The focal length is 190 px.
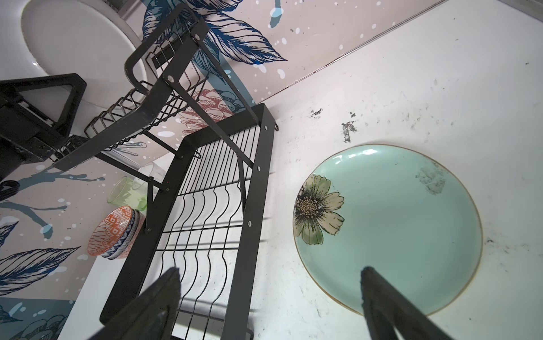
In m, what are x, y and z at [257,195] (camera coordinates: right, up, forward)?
(-0.022, -0.045, 0.323)

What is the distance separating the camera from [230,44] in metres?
0.49

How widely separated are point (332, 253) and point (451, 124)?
9.32 inches

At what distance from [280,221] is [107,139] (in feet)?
0.86

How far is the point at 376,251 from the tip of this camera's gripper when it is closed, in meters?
0.19

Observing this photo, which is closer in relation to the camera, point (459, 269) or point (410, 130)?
point (459, 269)

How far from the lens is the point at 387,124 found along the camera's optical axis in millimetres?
317

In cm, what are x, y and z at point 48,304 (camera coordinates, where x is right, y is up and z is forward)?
(-64.6, -37.3, 55.2)

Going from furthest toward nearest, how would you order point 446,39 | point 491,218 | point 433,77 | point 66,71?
point 446,39 → point 433,77 → point 66,71 → point 491,218

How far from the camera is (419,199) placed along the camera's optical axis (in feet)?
0.75

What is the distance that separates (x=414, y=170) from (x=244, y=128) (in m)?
0.37

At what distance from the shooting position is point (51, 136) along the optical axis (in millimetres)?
214

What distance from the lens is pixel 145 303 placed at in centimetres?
7.0

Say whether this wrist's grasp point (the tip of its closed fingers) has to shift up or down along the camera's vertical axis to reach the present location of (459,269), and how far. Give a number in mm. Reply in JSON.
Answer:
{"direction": "down", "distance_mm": 38}

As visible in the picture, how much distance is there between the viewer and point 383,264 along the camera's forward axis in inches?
8.63

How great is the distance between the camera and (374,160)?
0.904 feet

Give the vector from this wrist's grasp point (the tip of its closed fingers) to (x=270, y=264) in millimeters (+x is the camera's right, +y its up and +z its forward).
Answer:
(0, -94, 207)

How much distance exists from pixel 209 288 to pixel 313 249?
200 mm

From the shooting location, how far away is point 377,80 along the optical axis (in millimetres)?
375

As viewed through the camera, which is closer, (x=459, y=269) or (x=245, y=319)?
(x=459, y=269)

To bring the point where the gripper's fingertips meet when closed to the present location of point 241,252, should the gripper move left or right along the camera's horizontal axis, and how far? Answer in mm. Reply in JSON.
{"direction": "left", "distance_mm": 39}

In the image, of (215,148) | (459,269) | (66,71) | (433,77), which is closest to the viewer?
(459,269)

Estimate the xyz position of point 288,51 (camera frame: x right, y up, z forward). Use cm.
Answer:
(4.6, 28.5, 50.1)

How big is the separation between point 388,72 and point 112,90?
1.555ft

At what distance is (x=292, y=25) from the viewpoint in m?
0.46

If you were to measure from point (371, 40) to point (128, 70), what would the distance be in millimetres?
525

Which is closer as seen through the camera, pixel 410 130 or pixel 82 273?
pixel 410 130
